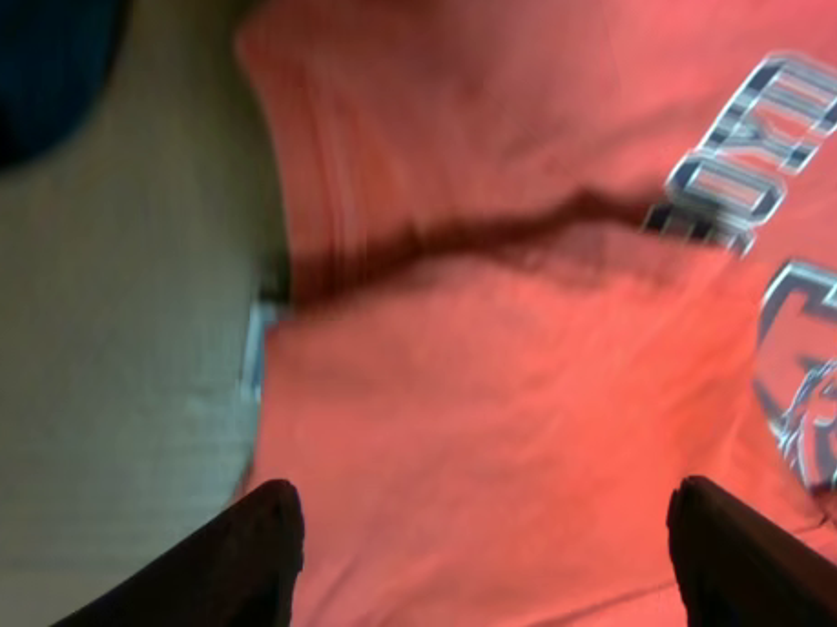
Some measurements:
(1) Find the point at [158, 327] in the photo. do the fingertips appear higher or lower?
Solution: lower
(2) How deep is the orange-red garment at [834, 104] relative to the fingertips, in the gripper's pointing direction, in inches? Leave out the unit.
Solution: 5.8
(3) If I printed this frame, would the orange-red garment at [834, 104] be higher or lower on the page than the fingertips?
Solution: higher
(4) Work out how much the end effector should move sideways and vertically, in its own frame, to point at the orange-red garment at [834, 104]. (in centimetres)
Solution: right: 12.4, up: 4.3
